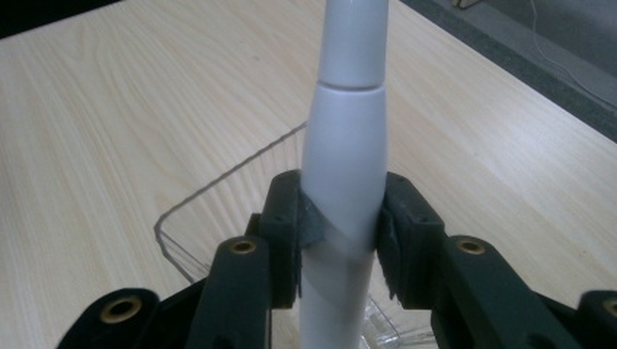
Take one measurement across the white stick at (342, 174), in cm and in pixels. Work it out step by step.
Actual span ≈ 2.3 cm
Opposite edges: (301, 174), (384, 174)
Span in the image = 384 - 301 = 83 px
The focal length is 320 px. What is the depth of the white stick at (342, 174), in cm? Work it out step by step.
Depth = focal length · actual span / span in the image = 320 · 2.3 / 83 = 8.9 cm
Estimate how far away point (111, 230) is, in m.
0.233
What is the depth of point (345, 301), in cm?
10.2
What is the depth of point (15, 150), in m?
0.269
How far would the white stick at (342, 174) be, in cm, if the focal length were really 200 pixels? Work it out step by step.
Depth = focal length · actual span / span in the image = 200 · 2.3 / 83 = 5.5 cm
